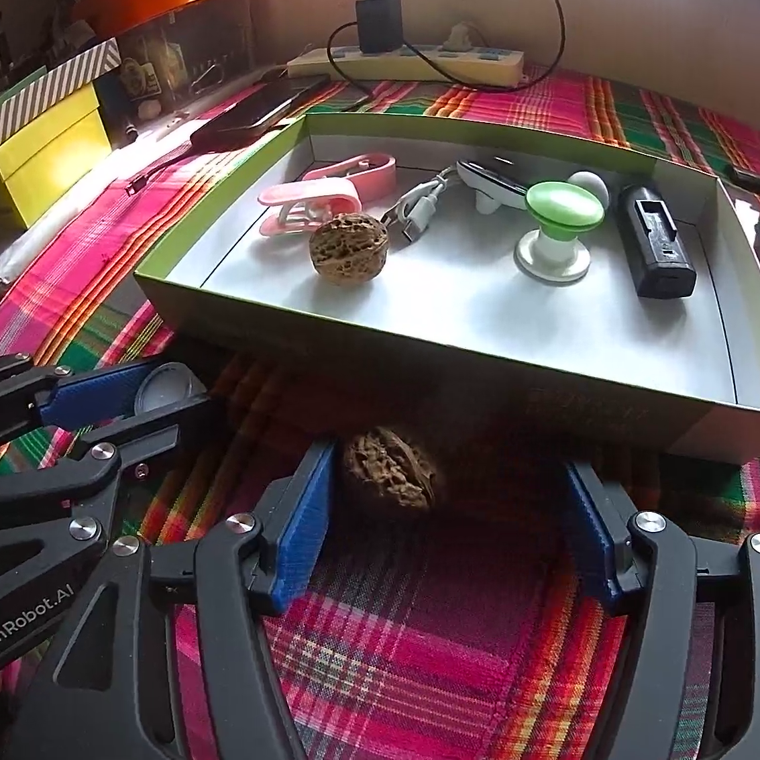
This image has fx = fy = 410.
A person stands across from the camera looking straight at it. To that person, is the white ball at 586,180 on the left or right side of the walnut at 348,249?
[A] right
[B] left
Answer: B
In 'from the camera, the walnut is on the ___ of the white ball', which option is correct, left or right?
[A] left
[B] right
Answer: A
To push the box at 695,376 off the farther of the photo's left and right edges, which side of it do I poke, left or right?
[A] left
[B] right
Answer: B
To spot the box at 695,376 near the end of an edge-to-edge sweep of the photo, should the sweep begin at the right or left edge?
[A] right
[B] left
Answer: B
Cropping slivers off the image's lower edge, which object is lost sooner, the white ball or the power strip?
[A] the white ball
[B] the power strip
Answer: A
